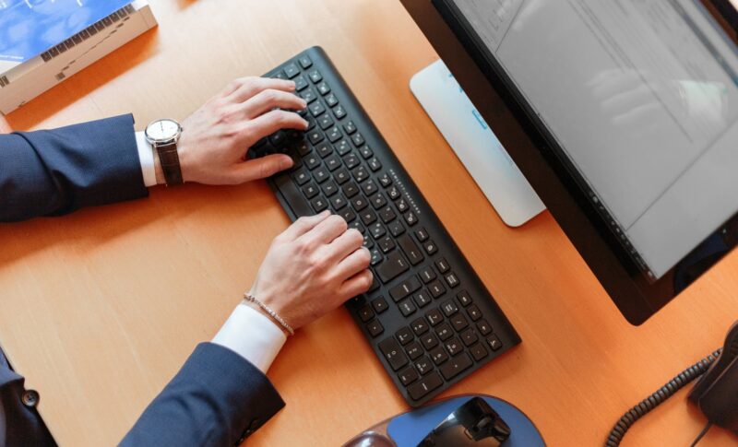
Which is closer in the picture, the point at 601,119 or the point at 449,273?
the point at 601,119

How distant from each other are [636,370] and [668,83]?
353 mm

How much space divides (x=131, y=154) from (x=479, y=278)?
44 centimetres

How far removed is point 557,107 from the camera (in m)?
0.63

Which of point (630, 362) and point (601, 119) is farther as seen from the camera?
point (630, 362)

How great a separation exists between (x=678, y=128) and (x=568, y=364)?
0.32 meters

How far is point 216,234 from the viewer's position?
778 mm

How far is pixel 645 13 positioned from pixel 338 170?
0.39 meters

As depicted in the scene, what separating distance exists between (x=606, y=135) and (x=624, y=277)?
144 mm

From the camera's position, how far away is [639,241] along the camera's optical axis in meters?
0.60

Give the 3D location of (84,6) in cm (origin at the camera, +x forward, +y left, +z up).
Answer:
(81, 35, 27)

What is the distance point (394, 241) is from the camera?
2.48ft

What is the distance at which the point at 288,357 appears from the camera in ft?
2.41

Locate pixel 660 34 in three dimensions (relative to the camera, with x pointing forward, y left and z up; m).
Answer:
(0.51, -0.23, 0.15)

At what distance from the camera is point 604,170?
608 millimetres

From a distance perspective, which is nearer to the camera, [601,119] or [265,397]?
[601,119]

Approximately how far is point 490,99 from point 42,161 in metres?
0.52

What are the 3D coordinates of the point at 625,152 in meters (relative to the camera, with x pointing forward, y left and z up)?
(0.58, -0.23, 0.06)

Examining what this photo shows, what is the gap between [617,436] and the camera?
0.70m

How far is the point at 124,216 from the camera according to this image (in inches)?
31.0

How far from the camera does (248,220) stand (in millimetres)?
788
